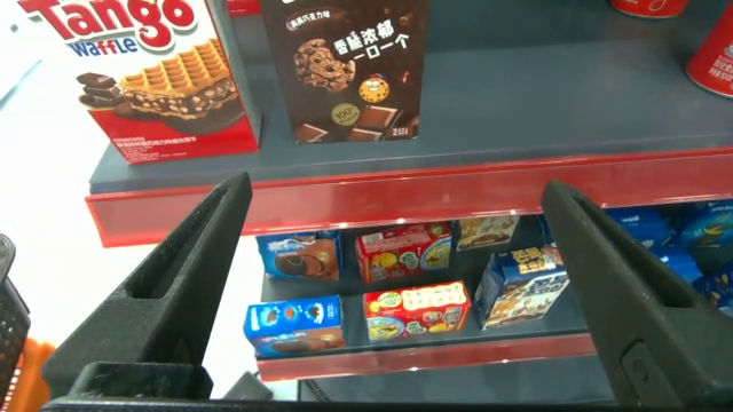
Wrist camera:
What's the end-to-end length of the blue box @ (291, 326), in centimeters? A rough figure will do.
12cm.

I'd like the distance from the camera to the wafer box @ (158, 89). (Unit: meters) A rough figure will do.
0.21m.

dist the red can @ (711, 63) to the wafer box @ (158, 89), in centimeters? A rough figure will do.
35cm.

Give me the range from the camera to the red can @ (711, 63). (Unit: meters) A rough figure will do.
0.25m.

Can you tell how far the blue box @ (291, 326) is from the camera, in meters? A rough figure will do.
0.47m.

